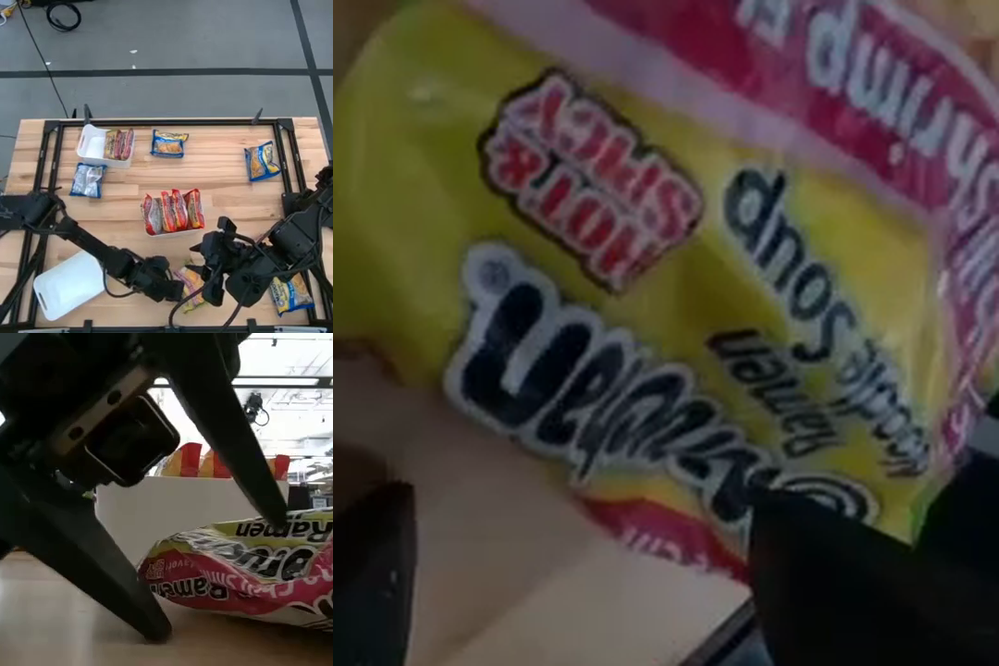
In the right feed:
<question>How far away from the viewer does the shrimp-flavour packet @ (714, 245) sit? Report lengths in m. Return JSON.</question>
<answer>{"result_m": 0.089}</answer>
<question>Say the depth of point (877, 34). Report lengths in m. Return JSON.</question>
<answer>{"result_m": 0.101}</answer>
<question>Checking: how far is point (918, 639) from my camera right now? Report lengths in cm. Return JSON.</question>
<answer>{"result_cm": 7.3}</answer>
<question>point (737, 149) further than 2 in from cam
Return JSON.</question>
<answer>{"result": true}</answer>
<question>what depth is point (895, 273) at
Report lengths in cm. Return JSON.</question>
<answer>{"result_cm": 10.9}</answer>
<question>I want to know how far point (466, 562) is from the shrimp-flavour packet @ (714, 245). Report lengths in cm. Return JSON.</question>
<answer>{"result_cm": 6.7}</answer>
